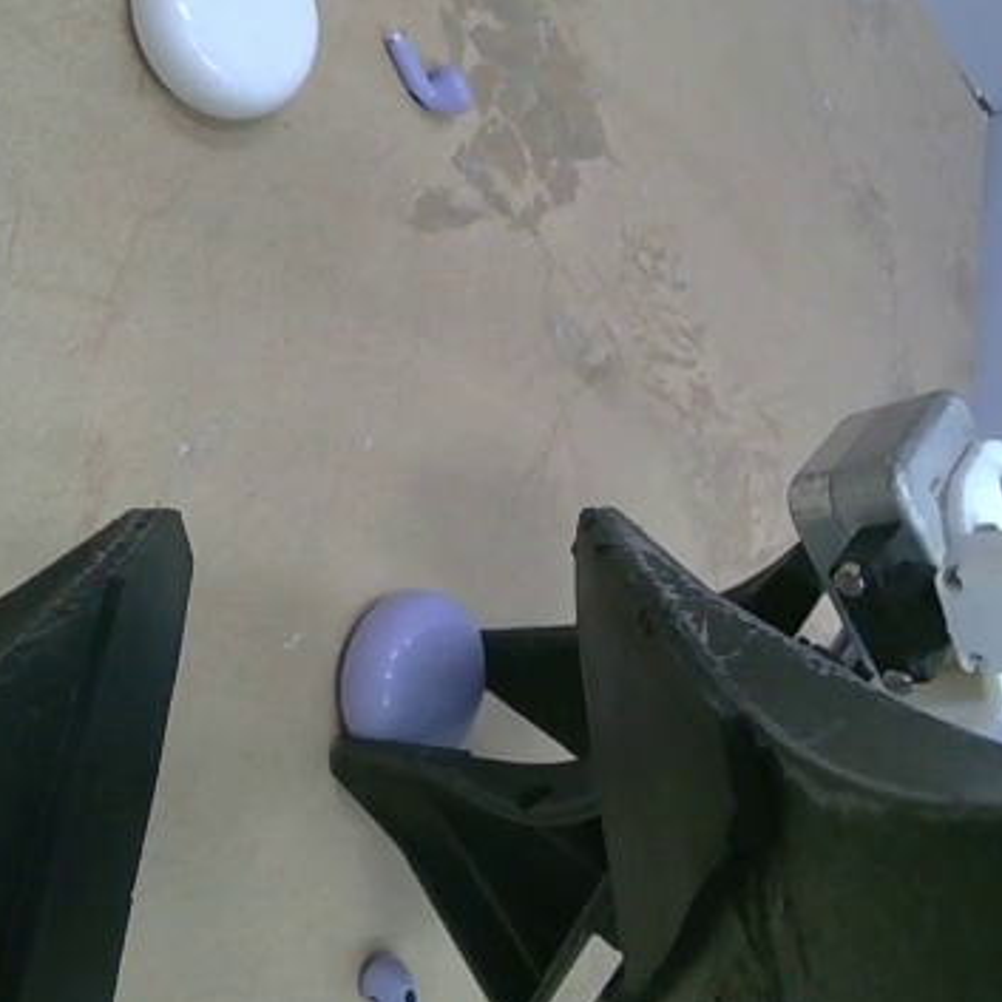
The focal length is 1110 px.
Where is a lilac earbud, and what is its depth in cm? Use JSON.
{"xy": [441, 89], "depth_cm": 33.1}
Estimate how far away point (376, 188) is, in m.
0.320
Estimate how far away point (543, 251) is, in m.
0.383
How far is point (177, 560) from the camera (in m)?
0.139
